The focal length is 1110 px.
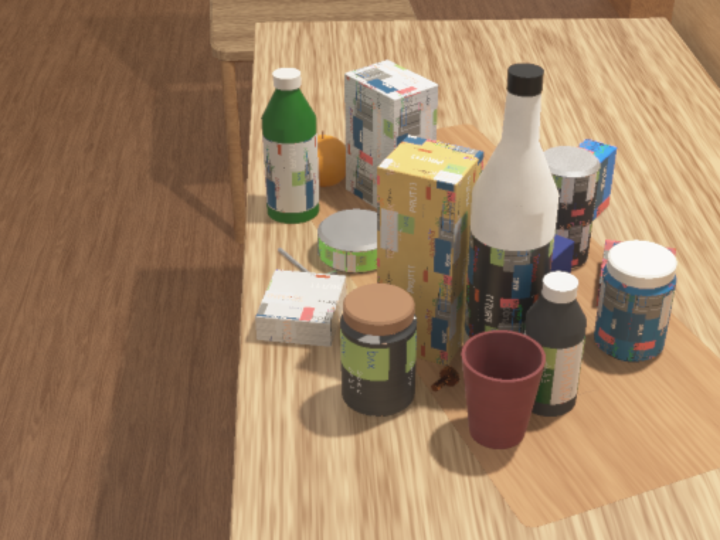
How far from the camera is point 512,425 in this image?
950 millimetres

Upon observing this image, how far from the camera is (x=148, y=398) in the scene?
207.0 cm

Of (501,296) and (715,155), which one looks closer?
(501,296)

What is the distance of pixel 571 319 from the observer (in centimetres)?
95.4

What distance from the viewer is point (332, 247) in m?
1.189

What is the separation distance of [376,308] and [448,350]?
0.125 m

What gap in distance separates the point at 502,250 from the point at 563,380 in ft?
0.429

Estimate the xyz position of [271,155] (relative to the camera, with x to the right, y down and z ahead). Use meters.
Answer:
(-0.098, -0.127, 1.248)

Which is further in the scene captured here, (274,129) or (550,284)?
(274,129)

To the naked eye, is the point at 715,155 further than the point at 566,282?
Yes

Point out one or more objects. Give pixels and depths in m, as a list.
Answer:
- bottle (289, 152): 1.238 m
- box (428, 235): 0.997 m
- jar (379, 349): 0.956 m

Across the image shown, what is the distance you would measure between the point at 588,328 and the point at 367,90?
0.366 m

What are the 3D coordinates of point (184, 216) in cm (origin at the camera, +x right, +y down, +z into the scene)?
(-40.5, -12.4, 261.8)

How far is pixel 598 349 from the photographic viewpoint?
3.567ft

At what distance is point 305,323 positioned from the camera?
1083 millimetres

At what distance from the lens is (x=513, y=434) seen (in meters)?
0.958

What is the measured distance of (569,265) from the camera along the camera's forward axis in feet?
3.659

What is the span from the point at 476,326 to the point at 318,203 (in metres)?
0.345
